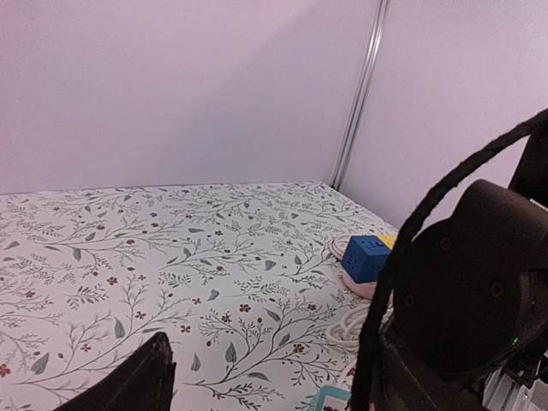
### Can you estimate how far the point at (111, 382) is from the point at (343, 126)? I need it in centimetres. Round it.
about 98 cm

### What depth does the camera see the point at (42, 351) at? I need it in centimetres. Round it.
about 23 cm

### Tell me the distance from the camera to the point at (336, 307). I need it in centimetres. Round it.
about 43 cm

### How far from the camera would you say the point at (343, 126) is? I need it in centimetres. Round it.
about 95 cm

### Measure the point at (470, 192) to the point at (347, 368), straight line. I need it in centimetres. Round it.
about 32 cm

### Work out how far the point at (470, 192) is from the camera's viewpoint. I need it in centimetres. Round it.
about 9 cm

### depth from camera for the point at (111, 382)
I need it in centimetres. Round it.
about 6 cm

